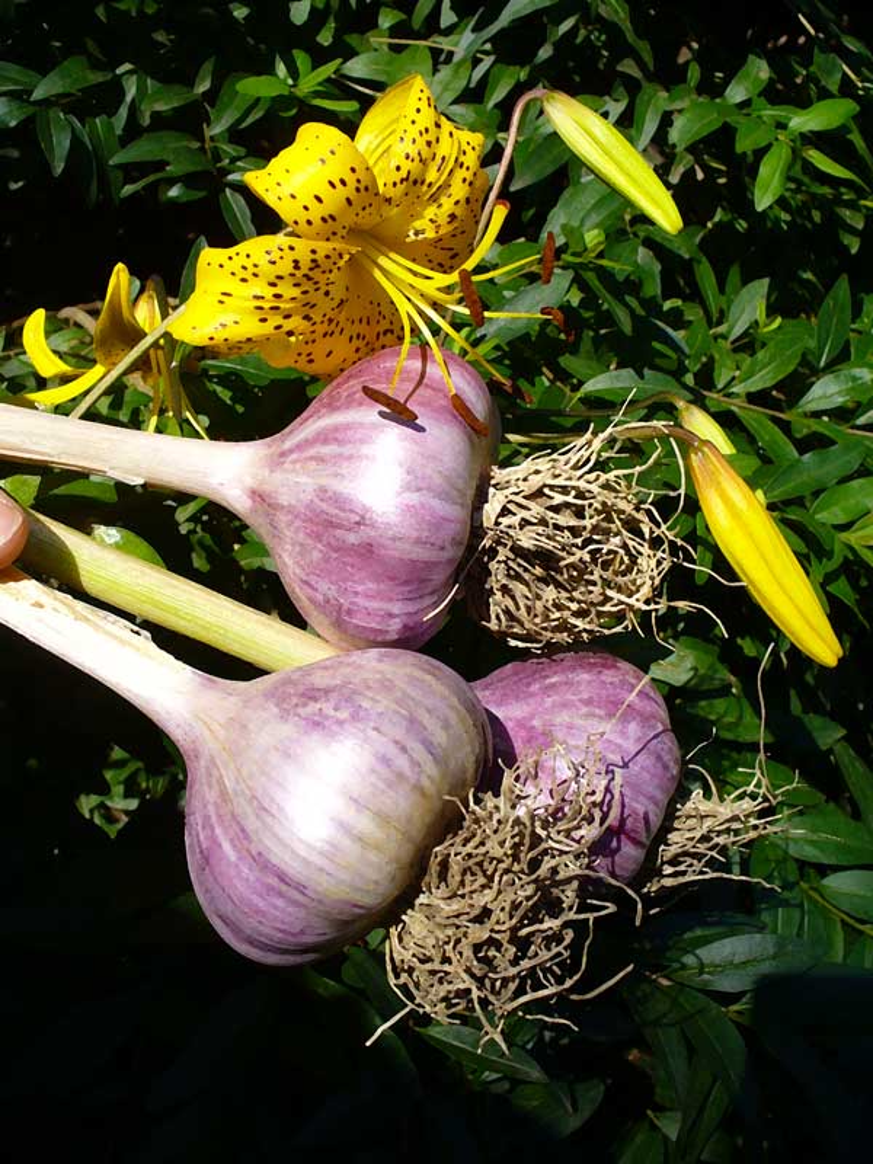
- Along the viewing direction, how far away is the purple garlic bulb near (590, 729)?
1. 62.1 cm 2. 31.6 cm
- 2.
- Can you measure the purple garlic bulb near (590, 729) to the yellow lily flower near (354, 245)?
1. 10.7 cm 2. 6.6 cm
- 1.
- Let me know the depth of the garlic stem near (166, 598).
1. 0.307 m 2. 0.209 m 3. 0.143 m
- 1.
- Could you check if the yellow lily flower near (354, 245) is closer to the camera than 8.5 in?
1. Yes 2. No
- 2.
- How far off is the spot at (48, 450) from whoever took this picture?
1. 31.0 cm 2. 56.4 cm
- 1.
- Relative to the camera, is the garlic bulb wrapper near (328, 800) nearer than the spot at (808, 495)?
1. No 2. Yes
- 2.
